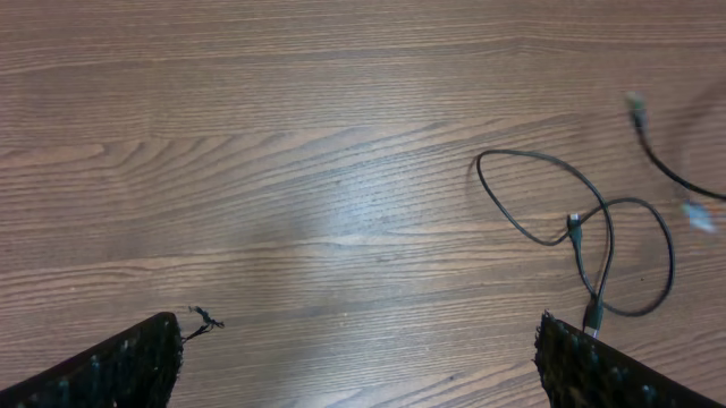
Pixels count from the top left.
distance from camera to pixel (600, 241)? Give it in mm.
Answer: 443 millimetres
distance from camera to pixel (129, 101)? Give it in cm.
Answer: 39.3 centimetres
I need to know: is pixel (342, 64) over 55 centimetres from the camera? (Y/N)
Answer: N
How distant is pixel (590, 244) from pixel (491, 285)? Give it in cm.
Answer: 13.6 centimetres
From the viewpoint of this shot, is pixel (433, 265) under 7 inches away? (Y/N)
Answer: N
